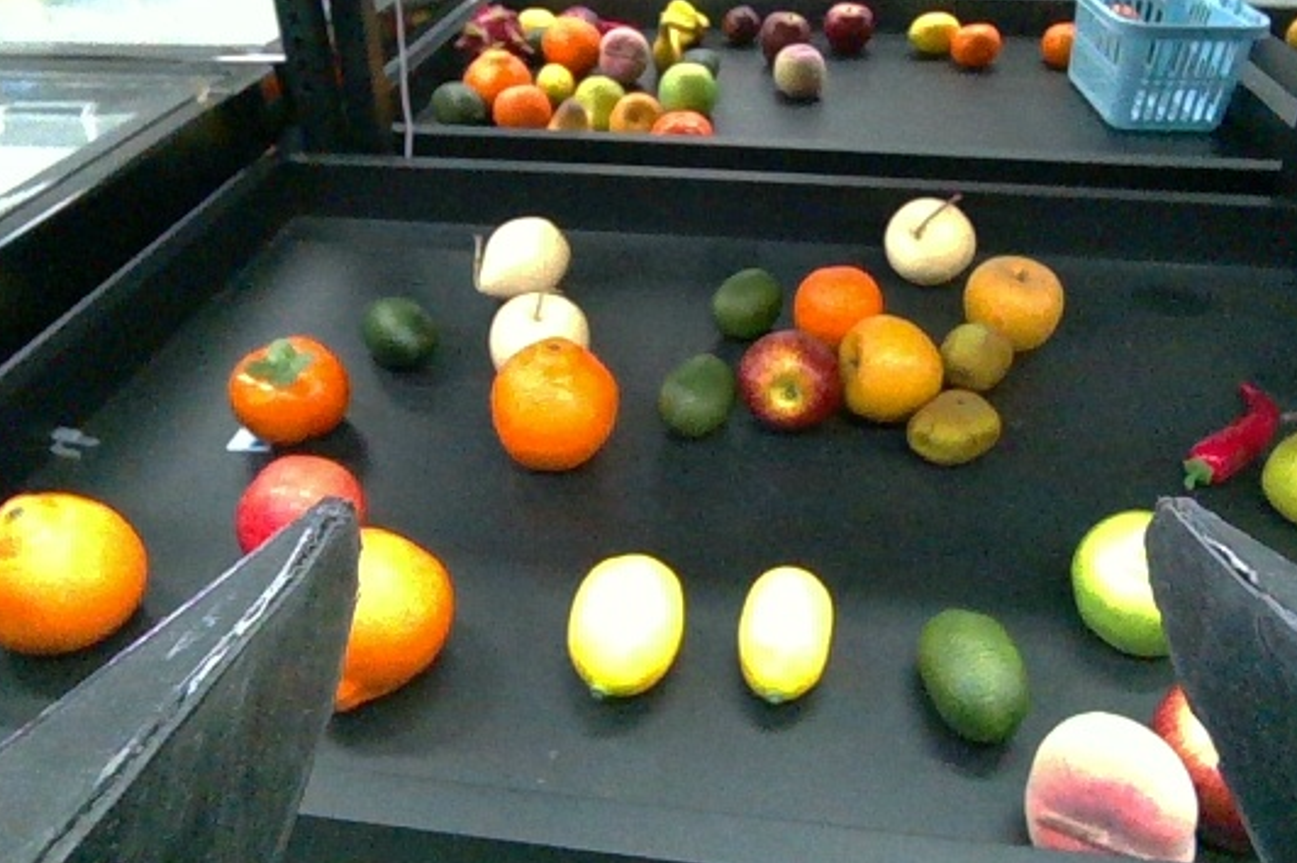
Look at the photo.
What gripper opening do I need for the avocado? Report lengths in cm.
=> 5.9 cm
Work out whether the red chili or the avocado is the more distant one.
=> the red chili
